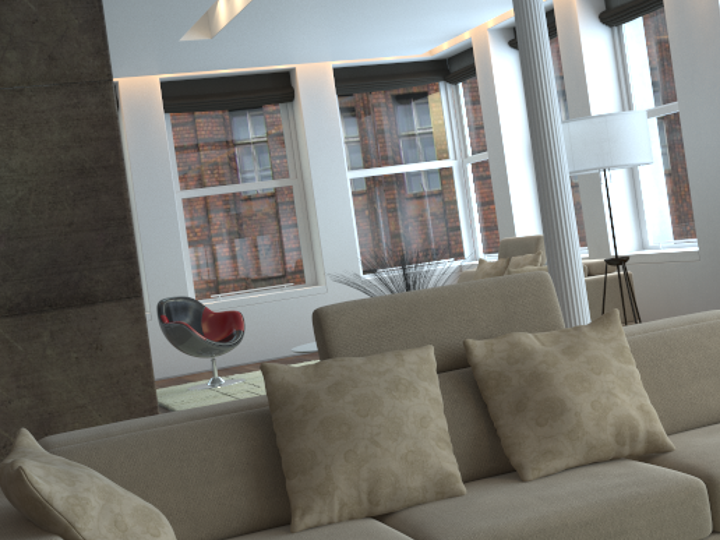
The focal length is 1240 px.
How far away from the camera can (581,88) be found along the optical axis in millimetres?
10504

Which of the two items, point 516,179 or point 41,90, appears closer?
point 41,90

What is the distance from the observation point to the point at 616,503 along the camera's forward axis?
3164mm

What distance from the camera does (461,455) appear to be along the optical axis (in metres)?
3.59

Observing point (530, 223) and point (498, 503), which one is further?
point (530, 223)

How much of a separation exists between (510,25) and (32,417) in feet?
25.1

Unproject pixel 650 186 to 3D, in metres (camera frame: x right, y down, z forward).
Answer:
(2.46, -0.71, 10.28)

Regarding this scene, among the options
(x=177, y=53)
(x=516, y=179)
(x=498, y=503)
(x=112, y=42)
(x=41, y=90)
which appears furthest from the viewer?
(x=516, y=179)

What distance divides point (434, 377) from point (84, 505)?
3.73ft

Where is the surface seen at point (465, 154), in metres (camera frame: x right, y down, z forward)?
(1.19, -1.32, 13.97)

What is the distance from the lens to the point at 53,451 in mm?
3400

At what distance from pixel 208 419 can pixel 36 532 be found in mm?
767

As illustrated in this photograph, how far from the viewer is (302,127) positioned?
43.3ft

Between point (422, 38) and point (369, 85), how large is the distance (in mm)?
1494

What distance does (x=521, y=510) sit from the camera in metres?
3.17

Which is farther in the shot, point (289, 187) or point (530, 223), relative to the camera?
point (289, 187)

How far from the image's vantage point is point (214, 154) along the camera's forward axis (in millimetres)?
13216

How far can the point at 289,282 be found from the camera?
44.0 ft

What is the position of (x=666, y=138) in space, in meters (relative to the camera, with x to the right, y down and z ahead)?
(2.51, -1.08, 9.94)

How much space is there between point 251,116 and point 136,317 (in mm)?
7728

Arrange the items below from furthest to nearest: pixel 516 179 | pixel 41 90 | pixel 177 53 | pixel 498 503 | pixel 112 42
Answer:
pixel 516 179, pixel 177 53, pixel 112 42, pixel 41 90, pixel 498 503

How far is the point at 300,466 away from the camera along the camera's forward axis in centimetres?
335

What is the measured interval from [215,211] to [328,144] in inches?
54.0
